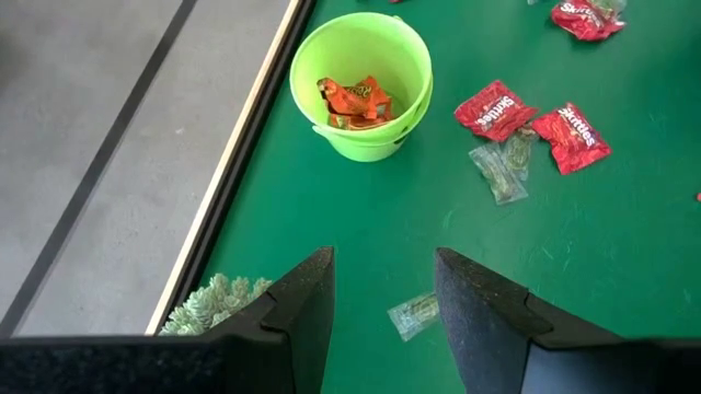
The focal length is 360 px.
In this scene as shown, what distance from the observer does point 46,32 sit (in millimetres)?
1792

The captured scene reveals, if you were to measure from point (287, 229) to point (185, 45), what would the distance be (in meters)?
1.591

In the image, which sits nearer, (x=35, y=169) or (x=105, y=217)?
(x=105, y=217)

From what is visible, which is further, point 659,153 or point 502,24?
point 502,24

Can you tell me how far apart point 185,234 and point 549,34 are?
1331 millimetres

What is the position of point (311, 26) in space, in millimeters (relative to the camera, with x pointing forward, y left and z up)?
(536, 64, 264)

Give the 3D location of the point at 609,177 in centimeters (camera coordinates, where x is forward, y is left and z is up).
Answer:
(42.0, -30.5, 2.7)

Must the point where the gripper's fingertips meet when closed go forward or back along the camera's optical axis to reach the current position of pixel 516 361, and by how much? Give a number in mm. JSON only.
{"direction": "back", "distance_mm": 46}

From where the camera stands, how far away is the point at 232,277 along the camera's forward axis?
44.0 cm

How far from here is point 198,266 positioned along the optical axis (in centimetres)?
43.7

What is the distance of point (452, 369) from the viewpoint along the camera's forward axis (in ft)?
1.255

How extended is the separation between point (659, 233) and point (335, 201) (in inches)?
14.71

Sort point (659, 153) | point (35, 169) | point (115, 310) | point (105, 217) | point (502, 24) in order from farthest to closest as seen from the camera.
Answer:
point (35, 169) > point (105, 217) > point (115, 310) > point (502, 24) > point (659, 153)

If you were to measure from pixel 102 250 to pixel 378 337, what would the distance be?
4.732 ft

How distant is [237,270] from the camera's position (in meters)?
0.441

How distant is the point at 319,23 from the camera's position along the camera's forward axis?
1.756ft

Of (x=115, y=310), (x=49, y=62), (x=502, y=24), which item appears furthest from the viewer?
(x=49, y=62)

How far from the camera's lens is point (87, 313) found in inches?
52.79

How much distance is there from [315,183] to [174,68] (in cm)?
151.4

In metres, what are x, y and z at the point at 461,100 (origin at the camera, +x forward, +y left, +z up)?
(0.471, -0.144, 0.134)

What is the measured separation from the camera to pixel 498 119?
0.445 m

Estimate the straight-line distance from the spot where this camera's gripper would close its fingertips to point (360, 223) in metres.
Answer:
0.331

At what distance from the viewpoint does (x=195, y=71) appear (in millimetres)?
1599

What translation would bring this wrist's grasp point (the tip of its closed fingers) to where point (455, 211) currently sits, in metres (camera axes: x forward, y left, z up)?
(0.321, -0.113, 0.006)

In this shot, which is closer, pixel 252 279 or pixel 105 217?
pixel 252 279

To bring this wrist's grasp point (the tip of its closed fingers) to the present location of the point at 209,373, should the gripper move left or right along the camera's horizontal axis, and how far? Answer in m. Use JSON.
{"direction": "left", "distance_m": 0.025}

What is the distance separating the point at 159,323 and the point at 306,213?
21.6 centimetres
